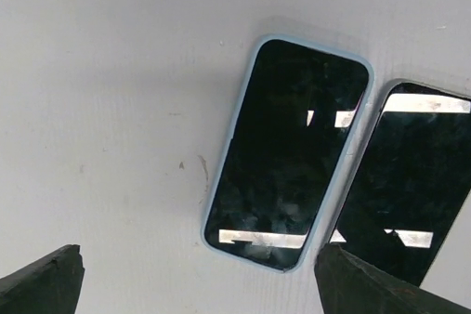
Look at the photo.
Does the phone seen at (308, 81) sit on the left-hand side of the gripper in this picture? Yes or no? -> no
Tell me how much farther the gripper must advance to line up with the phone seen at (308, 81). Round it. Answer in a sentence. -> For the fingertips to be even with the phone seen at (308, 81), the arm must advance 13 cm.
